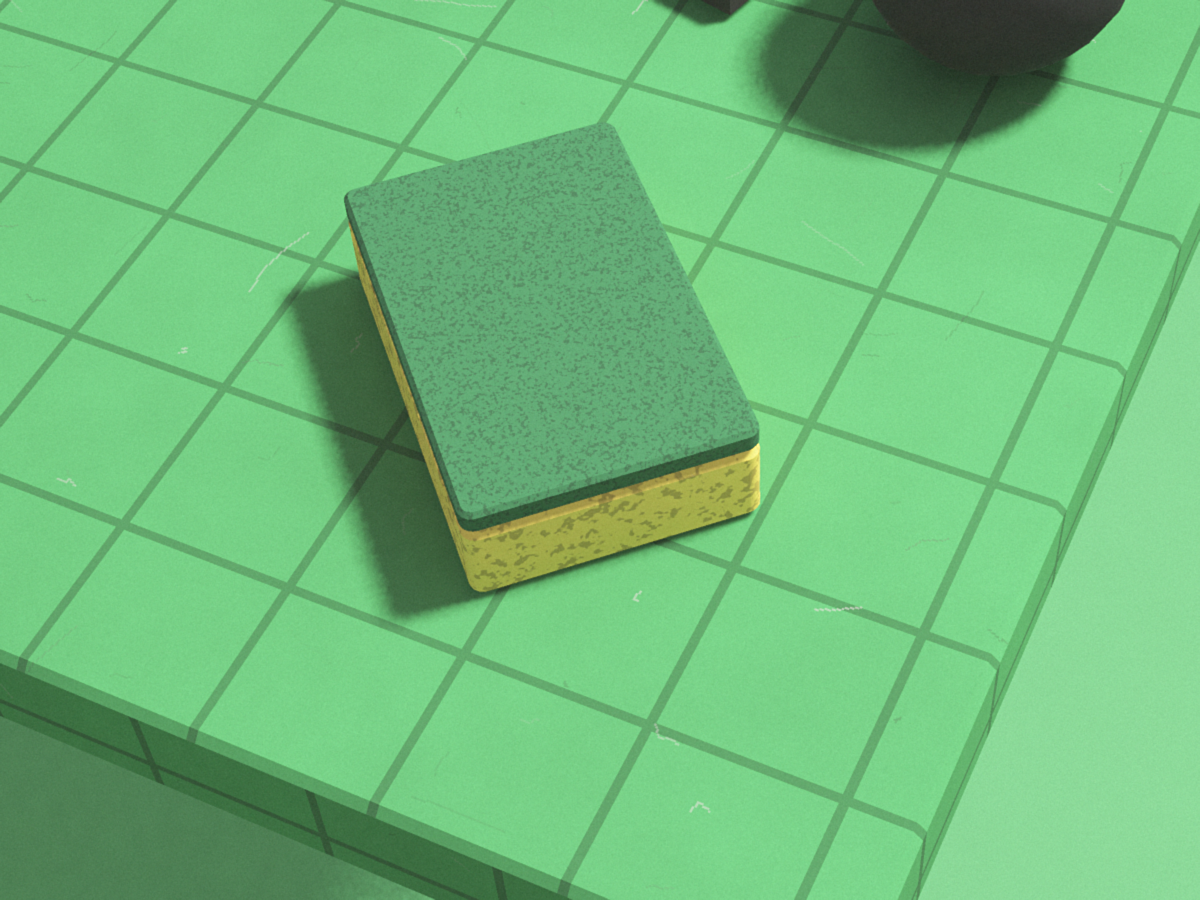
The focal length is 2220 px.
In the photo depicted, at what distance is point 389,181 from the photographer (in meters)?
0.49

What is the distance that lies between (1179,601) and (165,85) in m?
1.12

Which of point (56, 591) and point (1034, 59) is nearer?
point (56, 591)

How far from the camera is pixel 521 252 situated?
47.1cm

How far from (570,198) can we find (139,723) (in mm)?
144

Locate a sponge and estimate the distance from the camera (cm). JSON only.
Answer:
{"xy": [552, 356], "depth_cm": 45.3}

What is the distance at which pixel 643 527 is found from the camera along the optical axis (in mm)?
449

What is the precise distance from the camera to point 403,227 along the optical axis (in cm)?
47.8

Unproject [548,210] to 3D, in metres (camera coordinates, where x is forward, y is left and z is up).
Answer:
(0.479, 0.011, 0.052)

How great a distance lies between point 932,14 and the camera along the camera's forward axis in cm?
50.2

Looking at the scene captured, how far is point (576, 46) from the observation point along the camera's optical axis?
0.55m

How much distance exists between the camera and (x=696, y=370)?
0.45 m

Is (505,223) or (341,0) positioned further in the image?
(341,0)

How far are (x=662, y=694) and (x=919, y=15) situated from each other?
0.570 ft

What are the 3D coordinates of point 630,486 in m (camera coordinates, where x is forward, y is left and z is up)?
(0.440, -0.006, -0.007)

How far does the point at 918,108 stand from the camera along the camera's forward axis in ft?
1.74

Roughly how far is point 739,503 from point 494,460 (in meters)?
0.05

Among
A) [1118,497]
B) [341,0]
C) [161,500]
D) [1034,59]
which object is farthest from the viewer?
[1118,497]
